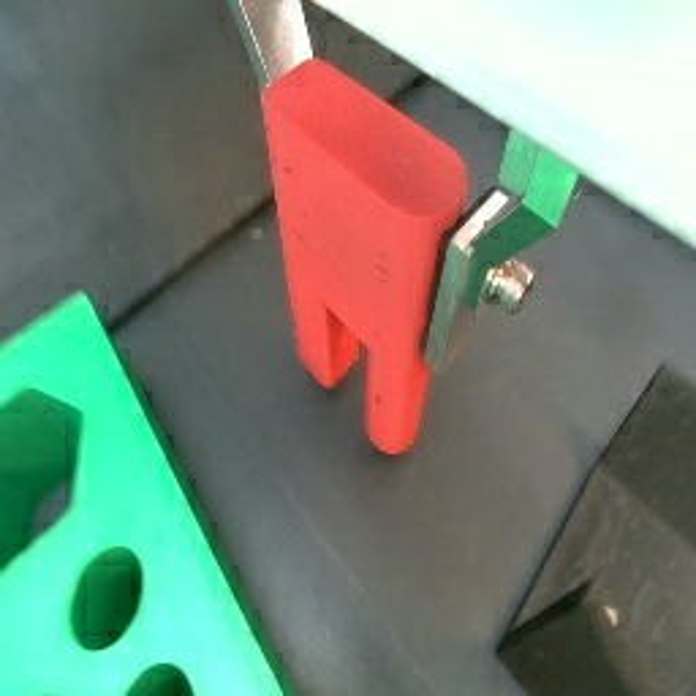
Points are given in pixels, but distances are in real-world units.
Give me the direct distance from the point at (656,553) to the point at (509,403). 71 millimetres
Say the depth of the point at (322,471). 193 millimetres
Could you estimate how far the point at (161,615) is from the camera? 122 millimetres
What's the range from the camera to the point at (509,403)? 205 millimetres
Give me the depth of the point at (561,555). 168 millimetres
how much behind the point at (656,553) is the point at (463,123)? 134 millimetres
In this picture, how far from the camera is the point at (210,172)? 243 millimetres
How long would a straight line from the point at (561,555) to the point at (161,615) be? 147 millimetres
